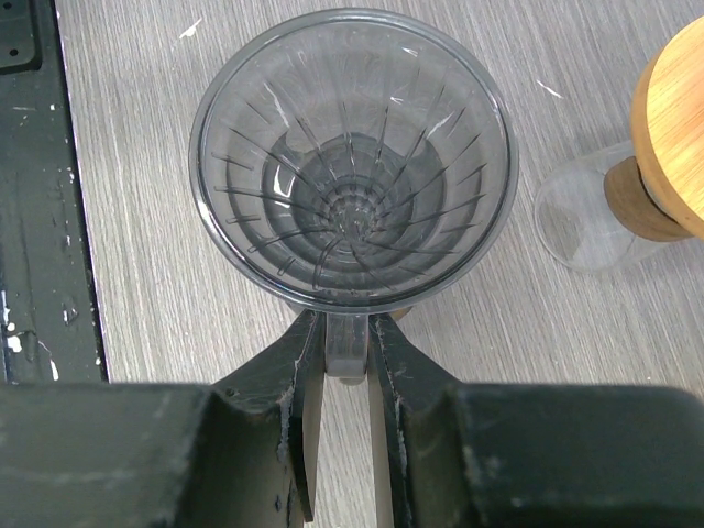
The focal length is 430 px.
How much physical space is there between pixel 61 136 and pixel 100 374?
0.180 meters

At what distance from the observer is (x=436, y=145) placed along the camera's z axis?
0.538 feet

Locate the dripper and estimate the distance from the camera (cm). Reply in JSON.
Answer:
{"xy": [352, 154], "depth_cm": 18.3}

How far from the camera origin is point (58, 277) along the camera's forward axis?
304 millimetres

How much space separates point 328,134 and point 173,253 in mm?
187

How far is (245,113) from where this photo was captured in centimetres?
15.0

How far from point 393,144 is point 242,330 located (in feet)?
0.613

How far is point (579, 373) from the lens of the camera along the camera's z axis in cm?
31.2

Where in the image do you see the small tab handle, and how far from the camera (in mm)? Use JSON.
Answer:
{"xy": [349, 350], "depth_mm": 131}

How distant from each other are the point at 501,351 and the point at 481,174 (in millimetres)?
201

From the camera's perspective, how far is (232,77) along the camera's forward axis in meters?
0.141

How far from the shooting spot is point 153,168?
32.1 centimetres

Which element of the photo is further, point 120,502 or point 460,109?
point 460,109

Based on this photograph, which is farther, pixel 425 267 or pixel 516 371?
pixel 516 371

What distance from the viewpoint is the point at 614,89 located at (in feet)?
1.147

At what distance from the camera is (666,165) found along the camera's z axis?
0.184 metres

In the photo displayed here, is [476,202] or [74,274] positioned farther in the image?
[74,274]

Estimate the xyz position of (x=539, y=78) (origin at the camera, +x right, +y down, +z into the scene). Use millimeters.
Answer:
(151, -151, 348)

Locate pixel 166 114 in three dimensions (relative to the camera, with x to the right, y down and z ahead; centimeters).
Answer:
(-14.4, -11.4, 32.8)
